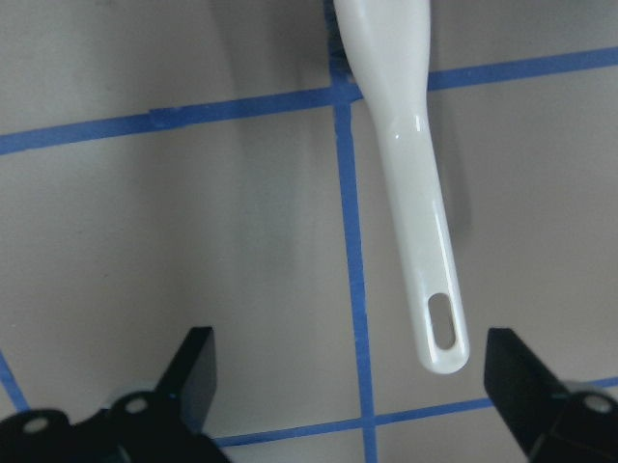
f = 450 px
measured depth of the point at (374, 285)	11.8 inches.
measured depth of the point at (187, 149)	9.9 inches.
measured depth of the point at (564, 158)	10.9 inches.
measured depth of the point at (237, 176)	10.3 inches.
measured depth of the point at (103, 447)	3.7 inches.
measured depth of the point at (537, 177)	11.0 inches.
